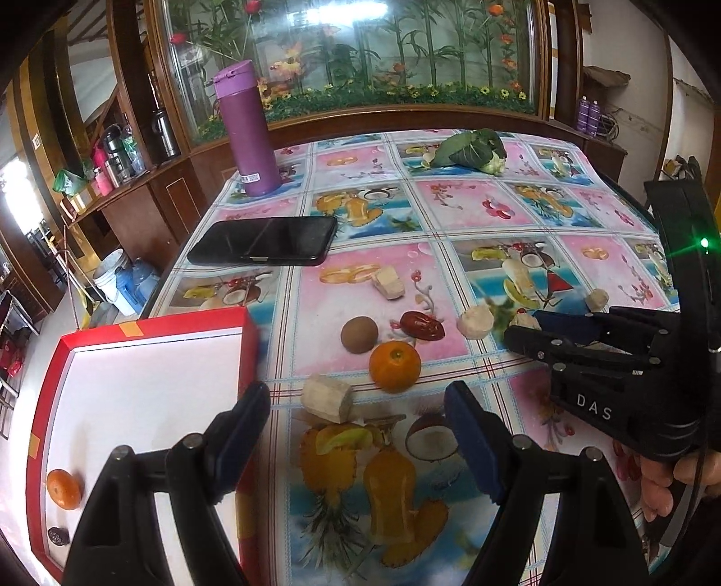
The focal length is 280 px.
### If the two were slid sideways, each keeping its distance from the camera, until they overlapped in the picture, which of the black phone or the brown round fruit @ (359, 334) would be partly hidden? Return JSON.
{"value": "the black phone"}

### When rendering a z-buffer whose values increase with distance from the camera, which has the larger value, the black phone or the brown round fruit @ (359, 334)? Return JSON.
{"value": "the black phone"}

